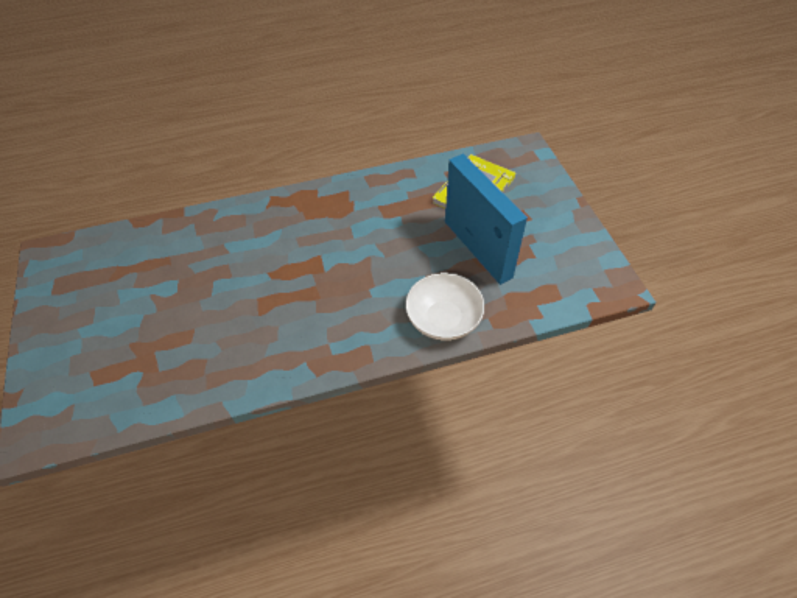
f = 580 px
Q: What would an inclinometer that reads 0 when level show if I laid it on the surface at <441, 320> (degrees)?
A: 1 deg.
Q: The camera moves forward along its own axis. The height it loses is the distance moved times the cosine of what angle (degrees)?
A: 36 deg.
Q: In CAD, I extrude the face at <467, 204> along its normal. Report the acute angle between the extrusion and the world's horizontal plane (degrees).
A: 0 deg.
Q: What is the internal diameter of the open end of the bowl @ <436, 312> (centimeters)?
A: 14.2 cm.
